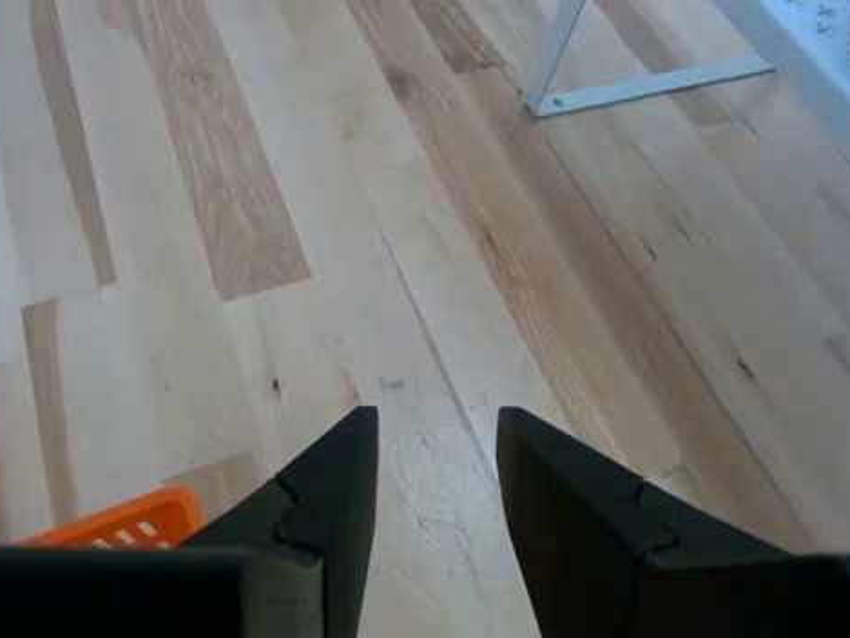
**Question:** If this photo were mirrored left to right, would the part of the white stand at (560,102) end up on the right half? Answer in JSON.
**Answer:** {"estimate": "no"}

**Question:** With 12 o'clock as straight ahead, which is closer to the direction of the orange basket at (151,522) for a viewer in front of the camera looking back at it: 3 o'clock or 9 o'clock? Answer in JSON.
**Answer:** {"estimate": "3 o'clock"}

